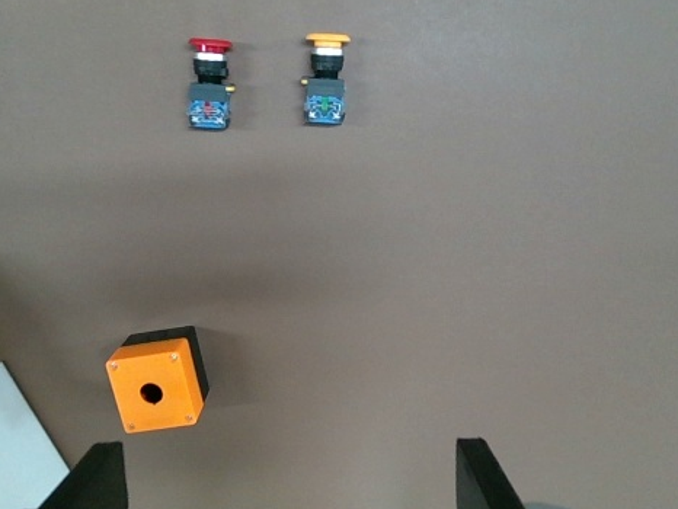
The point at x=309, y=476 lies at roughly 63.0 centimetres from the camera.
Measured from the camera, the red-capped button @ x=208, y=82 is 49.5 centimetres away.
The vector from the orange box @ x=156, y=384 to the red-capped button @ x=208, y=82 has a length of 28.3 centimetres.
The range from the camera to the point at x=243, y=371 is 59.4 centimetres.
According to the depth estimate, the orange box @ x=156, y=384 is 52.7 centimetres from the camera.
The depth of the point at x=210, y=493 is 63.4 centimetres.
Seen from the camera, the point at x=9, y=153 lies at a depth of 53.0 centimetres.
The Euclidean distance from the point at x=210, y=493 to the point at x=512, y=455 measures 34.0 centimetres.
